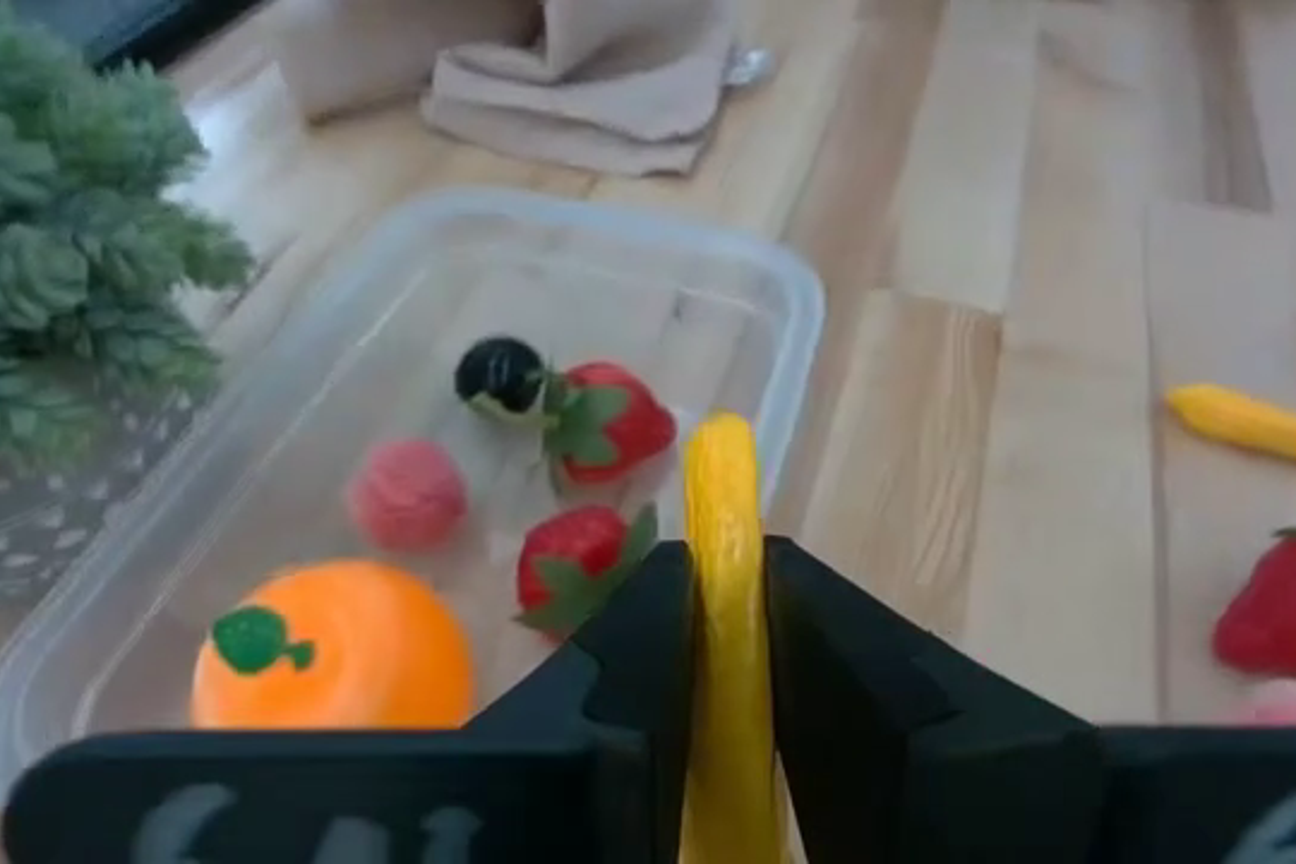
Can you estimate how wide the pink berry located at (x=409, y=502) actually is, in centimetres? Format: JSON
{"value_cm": 2.8}

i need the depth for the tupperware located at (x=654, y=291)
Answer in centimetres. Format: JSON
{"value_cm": 26.9}

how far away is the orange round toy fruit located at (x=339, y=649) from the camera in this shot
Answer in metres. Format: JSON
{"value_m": 0.143}

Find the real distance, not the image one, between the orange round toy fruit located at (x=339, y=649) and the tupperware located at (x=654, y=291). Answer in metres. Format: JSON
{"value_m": 0.166}

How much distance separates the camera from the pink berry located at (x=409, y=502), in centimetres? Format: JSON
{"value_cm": 19.2}

